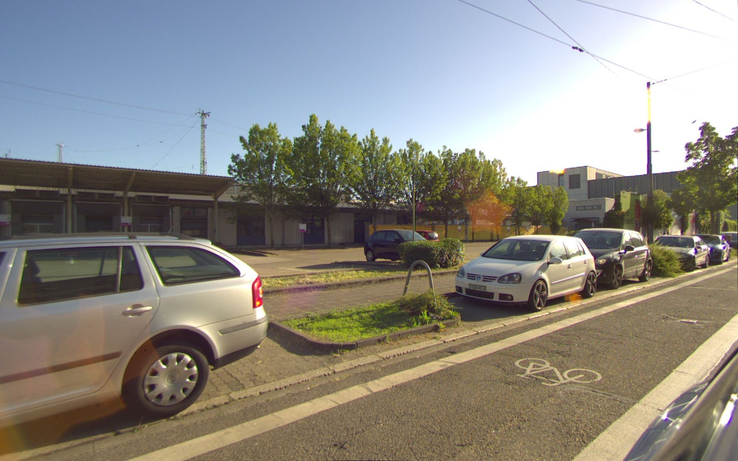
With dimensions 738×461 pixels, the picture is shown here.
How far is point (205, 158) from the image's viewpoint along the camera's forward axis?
238ft

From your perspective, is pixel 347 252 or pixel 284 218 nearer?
pixel 347 252

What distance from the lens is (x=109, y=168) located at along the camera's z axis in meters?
22.1

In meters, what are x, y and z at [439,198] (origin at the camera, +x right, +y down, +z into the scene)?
(7.28, -2.57, 36.89)

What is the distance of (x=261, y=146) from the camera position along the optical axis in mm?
28074

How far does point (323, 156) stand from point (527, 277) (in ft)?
78.7

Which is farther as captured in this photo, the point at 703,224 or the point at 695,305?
the point at 703,224

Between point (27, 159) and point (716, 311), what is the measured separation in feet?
90.6

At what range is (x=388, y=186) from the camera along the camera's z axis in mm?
36012

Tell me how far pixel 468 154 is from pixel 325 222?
1617 cm

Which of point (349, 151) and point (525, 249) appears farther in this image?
point (349, 151)

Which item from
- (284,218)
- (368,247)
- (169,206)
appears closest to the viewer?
(368,247)

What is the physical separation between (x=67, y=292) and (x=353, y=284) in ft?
20.4

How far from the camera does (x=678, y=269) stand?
48.7 ft

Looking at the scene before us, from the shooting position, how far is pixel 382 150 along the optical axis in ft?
108

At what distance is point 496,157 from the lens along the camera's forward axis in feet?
157

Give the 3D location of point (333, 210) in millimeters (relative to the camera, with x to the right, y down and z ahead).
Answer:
(-2550, -1287, 32117)

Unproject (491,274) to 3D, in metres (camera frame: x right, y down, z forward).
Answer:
(2.53, 0.93, 7.58)

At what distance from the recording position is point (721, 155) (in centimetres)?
2434

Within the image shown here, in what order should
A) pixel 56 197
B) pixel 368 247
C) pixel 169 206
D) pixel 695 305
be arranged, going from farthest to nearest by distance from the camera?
pixel 169 206
pixel 56 197
pixel 368 247
pixel 695 305

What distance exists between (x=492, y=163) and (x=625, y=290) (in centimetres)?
3392

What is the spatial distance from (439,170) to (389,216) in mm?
8146

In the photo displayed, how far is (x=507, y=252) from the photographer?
9451 mm
